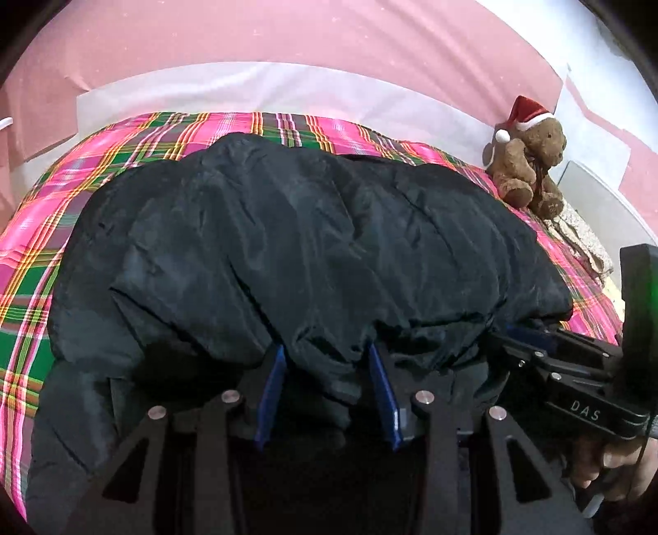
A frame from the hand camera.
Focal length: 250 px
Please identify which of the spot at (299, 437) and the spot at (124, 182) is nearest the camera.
the spot at (299, 437)
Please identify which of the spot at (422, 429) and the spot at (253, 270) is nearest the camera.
the spot at (422, 429)
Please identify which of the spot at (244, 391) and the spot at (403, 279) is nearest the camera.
the spot at (244, 391)
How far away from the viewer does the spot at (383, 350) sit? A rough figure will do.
approximately 103 mm
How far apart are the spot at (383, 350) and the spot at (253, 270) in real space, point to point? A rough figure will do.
approximately 69 mm
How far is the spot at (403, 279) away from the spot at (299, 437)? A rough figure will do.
approximately 95 mm
